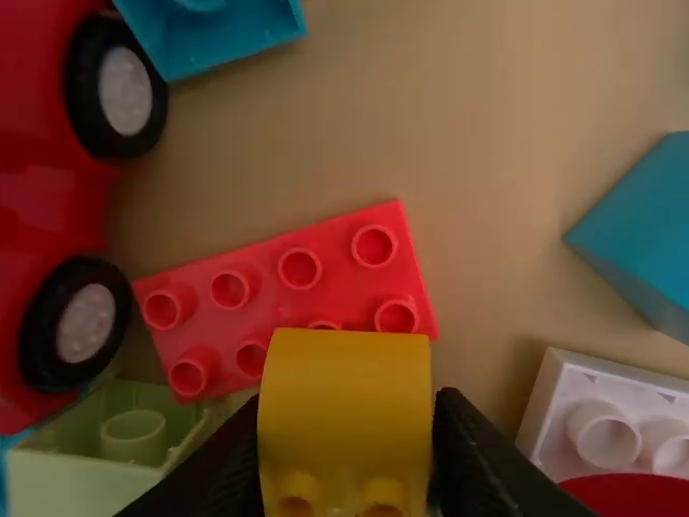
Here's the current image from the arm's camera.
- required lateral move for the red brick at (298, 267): left
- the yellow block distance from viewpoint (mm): 77
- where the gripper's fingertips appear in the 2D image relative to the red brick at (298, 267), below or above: below
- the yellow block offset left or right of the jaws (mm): left: 2
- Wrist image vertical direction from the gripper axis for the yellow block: up
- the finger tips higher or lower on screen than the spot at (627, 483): higher
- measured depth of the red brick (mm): 90
